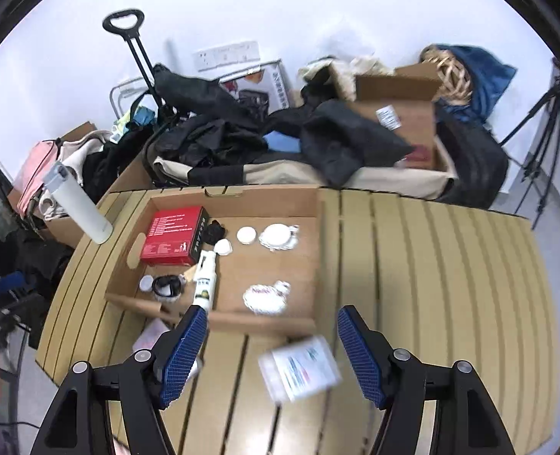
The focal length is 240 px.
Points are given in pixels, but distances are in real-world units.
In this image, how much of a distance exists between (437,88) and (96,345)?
0.856m

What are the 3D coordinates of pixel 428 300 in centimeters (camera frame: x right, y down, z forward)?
(22.0, 10.2, 28.3)

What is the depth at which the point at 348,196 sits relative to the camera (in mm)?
426

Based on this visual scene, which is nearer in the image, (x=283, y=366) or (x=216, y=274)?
(x=283, y=366)

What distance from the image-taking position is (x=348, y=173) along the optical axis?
16.52 inches

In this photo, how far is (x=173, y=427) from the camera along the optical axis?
0.675ft

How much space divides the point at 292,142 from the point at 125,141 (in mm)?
517

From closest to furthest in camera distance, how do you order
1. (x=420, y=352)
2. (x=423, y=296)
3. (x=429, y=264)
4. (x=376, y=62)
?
(x=420, y=352)
(x=423, y=296)
(x=429, y=264)
(x=376, y=62)

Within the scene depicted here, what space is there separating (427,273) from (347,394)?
0.707ft

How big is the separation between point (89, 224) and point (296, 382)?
1.662 ft

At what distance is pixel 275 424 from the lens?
21.1 cm

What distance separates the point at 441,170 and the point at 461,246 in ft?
0.701

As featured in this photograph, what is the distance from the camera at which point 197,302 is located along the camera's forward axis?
29.4 cm

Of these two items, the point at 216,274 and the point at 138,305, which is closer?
the point at 138,305

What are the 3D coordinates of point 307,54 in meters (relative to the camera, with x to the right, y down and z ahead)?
(0.099, -0.596, 0.640)

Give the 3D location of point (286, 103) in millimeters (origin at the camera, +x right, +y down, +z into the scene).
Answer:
(26, -431, 735)

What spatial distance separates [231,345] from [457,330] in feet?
1.081

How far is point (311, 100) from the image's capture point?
61.5cm

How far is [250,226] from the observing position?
400 millimetres

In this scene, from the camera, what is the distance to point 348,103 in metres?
0.479

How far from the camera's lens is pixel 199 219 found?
381 millimetres

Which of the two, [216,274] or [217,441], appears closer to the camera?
[217,441]

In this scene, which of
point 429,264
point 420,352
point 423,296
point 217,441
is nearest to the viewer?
point 217,441
